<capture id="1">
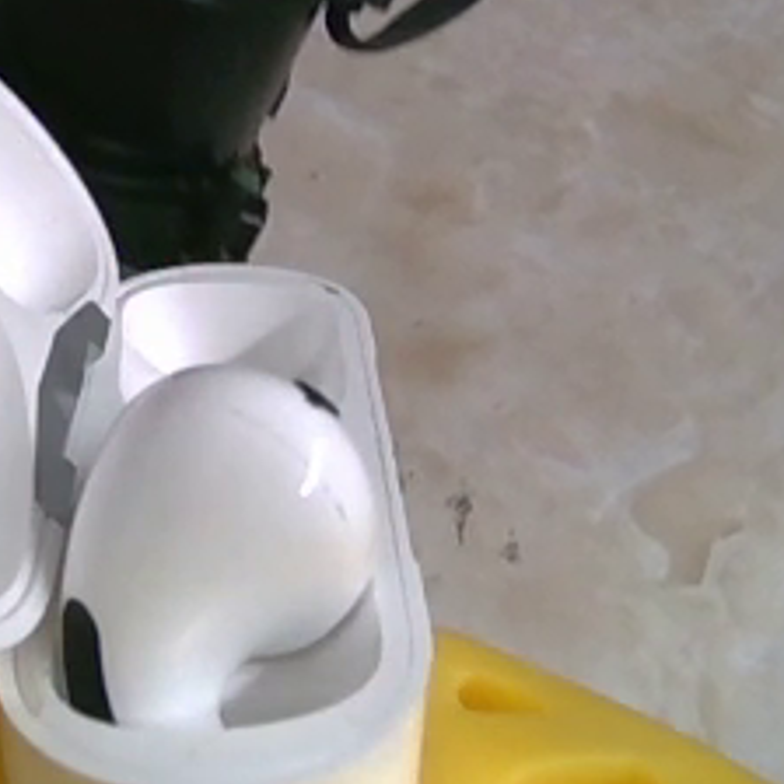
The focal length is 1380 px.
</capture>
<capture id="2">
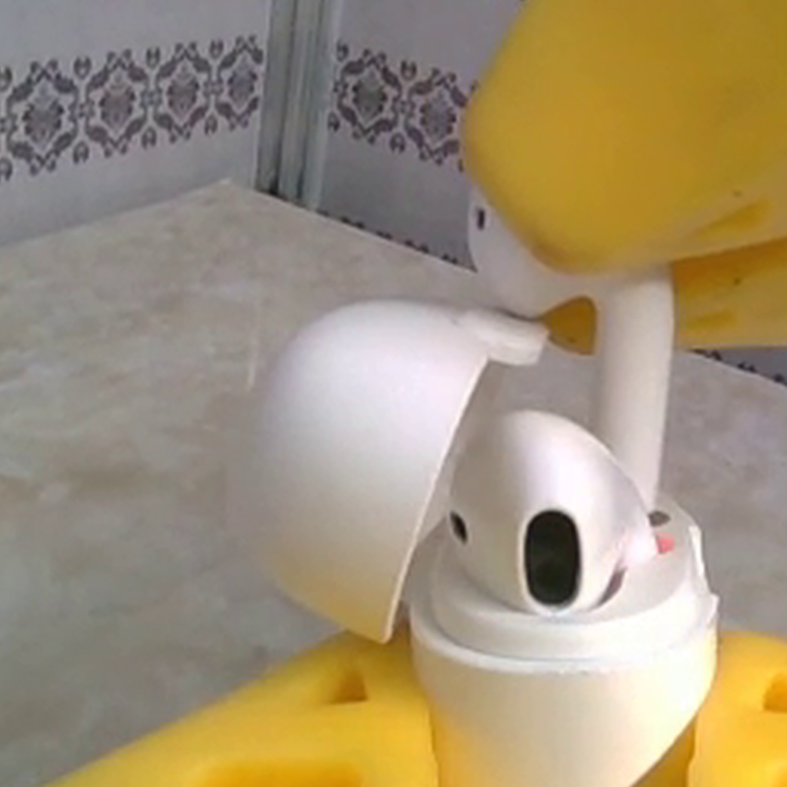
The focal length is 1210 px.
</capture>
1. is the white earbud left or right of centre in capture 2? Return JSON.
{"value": "right"}
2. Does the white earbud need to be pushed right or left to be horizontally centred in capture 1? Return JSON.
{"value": "right"}
